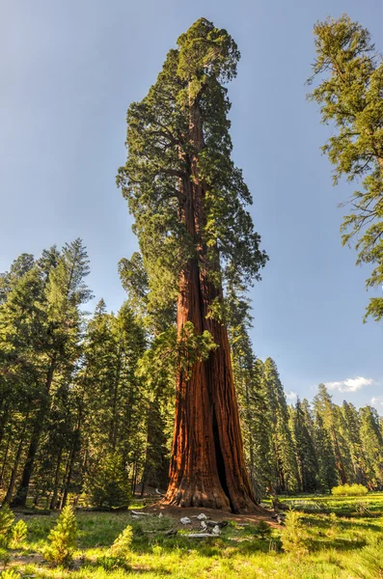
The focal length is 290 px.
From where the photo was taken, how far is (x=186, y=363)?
9.59 m

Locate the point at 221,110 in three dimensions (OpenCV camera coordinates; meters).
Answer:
(1.55, -9.28, 14.80)

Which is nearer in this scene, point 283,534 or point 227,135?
point 283,534

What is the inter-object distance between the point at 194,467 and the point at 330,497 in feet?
96.1

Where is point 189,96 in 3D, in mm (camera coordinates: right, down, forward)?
(-103, -10235, 15188)

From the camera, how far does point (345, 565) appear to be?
13.2ft

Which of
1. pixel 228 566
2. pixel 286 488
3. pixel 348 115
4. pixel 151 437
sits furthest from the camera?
pixel 286 488

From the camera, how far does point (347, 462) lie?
2505 inches

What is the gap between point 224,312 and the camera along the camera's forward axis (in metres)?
10.7

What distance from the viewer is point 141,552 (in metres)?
4.94

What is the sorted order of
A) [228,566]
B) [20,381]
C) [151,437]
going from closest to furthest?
1. [228,566]
2. [20,381]
3. [151,437]

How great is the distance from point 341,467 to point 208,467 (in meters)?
52.0

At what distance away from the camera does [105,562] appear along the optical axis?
4.16 m

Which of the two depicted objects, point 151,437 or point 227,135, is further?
point 151,437

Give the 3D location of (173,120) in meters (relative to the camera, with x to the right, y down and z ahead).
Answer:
(-0.96, -8.85, 14.92)

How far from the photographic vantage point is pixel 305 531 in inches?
232

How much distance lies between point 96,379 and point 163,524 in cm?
1277

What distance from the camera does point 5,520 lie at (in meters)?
5.06

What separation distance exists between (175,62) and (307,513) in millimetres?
21225

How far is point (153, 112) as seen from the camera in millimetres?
14688

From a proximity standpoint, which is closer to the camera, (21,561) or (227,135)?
(21,561)

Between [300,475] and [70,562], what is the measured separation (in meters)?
54.5

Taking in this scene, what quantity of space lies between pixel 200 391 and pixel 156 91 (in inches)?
592
